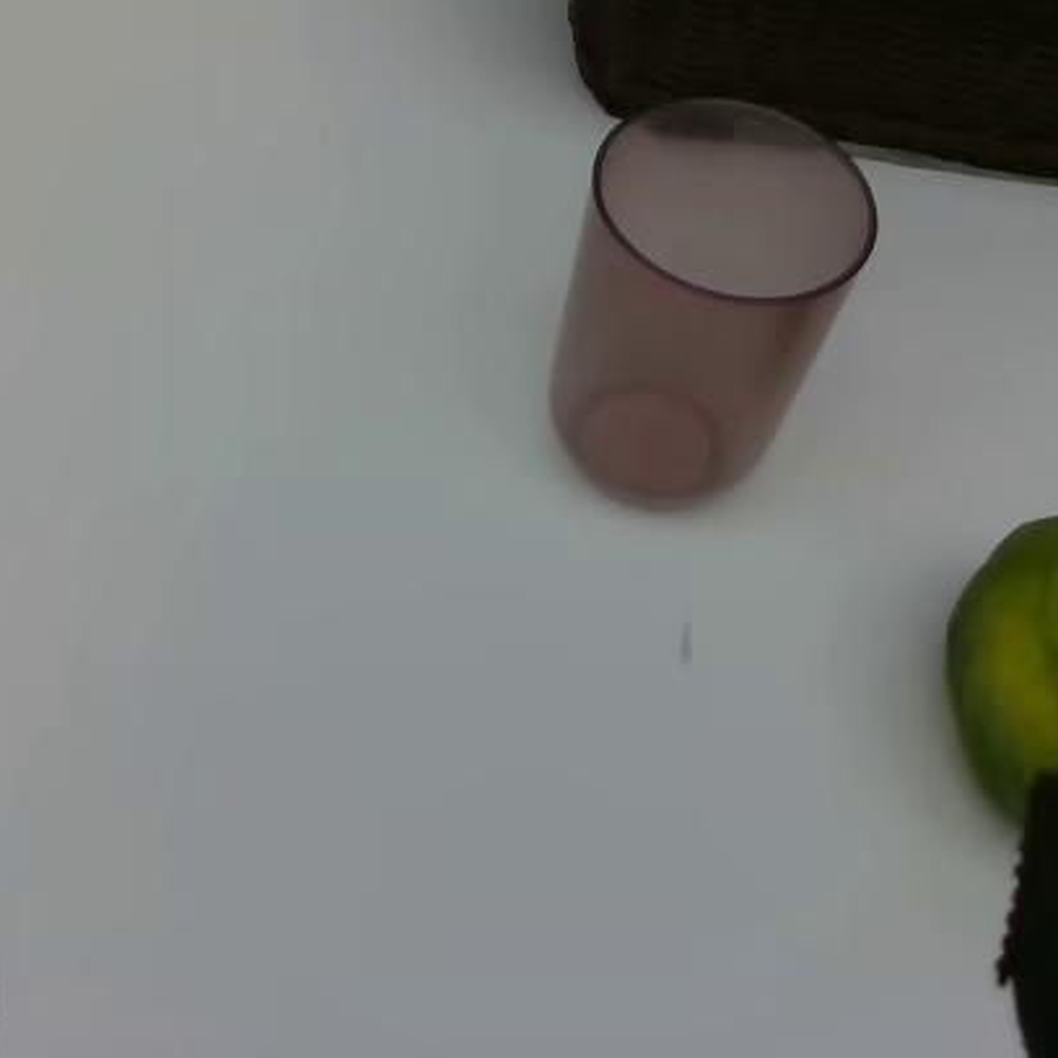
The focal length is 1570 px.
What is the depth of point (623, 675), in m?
0.403
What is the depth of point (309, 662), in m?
0.396
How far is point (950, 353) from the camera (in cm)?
48.2
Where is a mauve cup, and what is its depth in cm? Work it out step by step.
Pixel: (729, 229)
Opposite edges: (673, 503), (754, 107)
Size in the image = √((754 - 673)² + (503 - 107)²) = 404 px
Real size ≈ 10.6 cm
Depth = focal length · real size / size in the image = 1570 · 10.6 / 404 = 41.2 cm
